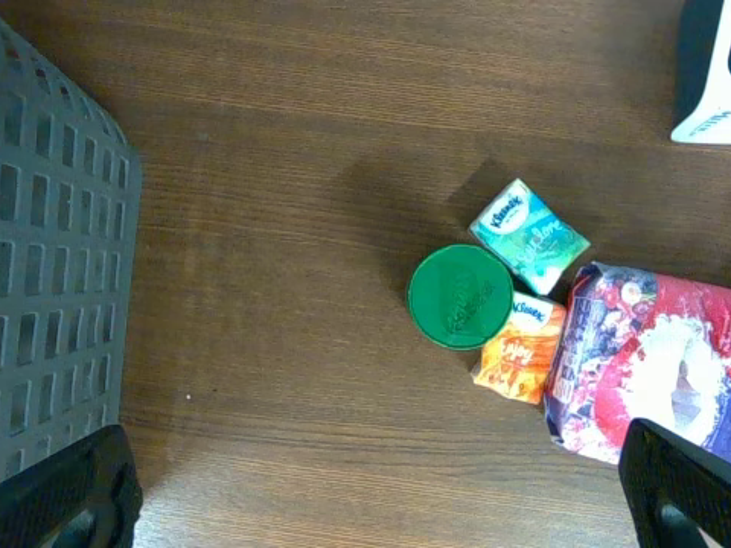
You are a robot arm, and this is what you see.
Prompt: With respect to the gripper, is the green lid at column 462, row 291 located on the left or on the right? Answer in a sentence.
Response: For alignment with the green lid at column 462, row 291, the direction of travel is right.

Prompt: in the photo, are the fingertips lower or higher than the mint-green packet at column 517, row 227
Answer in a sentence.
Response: In the photo, the fingertips appear lower than the mint-green packet at column 517, row 227.

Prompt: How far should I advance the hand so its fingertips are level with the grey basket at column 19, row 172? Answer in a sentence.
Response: Only counting the approach direction, the grey basket at column 19, row 172 is forward of the fingertip plane by 17.7 cm.

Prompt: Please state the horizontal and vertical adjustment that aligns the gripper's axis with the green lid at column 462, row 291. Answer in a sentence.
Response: The alignment correction needed for the green lid at column 462, row 291 in the tool frame is 5.0 cm to the right and 7.3 cm down.

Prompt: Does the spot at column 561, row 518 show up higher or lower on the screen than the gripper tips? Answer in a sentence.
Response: In the camera image, the spot at column 561, row 518 appears lower than the gripper tips.

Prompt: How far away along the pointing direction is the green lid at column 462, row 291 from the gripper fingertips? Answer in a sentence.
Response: The forward distance from the fingertips along the gripper's pointing direction to the green lid at column 462, row 291 is 20.3 cm.

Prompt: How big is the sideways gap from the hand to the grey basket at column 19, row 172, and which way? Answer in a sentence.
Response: Seen from the wrist camera, the grey basket at column 19, row 172 is offset from the fingertips by 18.5 cm to the left.

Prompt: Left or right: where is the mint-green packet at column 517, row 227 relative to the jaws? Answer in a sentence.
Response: With the gripper as reference, the mint-green packet at column 517, row 227 sits to the right.

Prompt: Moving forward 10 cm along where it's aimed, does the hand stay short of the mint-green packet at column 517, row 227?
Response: Yes

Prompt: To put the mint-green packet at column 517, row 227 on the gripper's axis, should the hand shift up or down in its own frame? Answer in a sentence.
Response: For pointing at the mint-green packet at column 517, row 227, the required vertical shift in gripper coordinates is down.

